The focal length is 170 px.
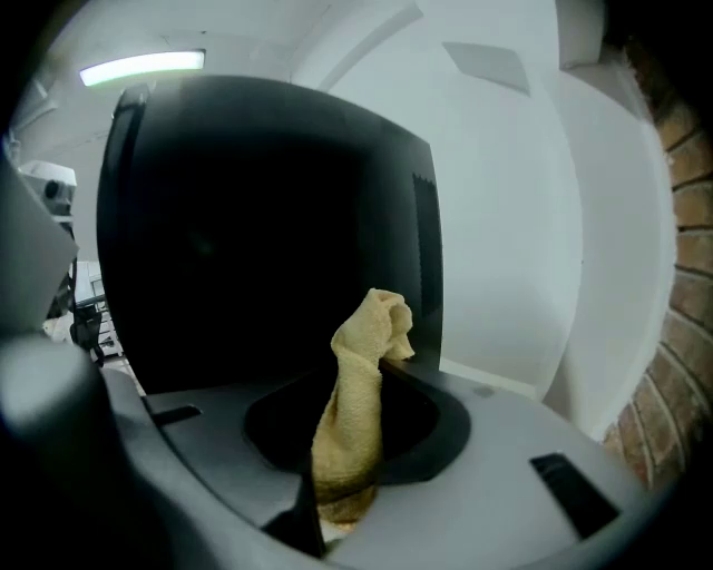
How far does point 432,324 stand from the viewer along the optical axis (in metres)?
0.26

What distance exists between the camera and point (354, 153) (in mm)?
143

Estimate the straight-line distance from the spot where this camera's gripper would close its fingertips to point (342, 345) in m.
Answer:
0.02

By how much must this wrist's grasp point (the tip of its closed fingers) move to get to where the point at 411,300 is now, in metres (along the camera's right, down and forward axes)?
(0.078, -0.026, 0.109)

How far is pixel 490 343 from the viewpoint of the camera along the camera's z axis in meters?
0.38

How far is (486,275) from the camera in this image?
388 millimetres

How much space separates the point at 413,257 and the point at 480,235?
32.7 centimetres

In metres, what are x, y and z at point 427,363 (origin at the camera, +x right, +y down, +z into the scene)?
(0.121, 0.147, 0.265)

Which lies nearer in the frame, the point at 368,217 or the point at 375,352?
the point at 375,352

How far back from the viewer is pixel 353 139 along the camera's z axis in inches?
5.53

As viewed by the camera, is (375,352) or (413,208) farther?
(413,208)

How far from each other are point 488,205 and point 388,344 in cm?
47.7

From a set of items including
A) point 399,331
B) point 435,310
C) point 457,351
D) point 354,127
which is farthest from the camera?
point 457,351

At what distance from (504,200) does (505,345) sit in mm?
378

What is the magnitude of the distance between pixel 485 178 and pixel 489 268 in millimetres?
245

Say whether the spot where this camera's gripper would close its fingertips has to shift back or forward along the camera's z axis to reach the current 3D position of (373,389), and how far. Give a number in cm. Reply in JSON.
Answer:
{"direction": "back", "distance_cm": 2.7}

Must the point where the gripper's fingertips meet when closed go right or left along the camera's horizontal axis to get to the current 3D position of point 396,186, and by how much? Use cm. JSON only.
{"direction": "right", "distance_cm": 5.1}

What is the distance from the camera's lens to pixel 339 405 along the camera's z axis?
7.9 cm

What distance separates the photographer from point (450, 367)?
1.313 feet

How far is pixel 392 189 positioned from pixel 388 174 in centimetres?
1.9

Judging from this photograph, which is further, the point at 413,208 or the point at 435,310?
the point at 435,310

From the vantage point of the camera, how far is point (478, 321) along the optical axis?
0.41m

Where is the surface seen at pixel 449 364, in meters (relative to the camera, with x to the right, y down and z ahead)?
(0.264, 0.245, 0.420)

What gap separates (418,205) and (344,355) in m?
0.20

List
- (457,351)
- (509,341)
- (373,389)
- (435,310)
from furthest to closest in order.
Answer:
1. (457,351)
2. (509,341)
3. (435,310)
4. (373,389)

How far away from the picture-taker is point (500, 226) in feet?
1.12

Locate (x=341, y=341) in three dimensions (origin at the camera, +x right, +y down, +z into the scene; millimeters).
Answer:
(-10, 37, 97)
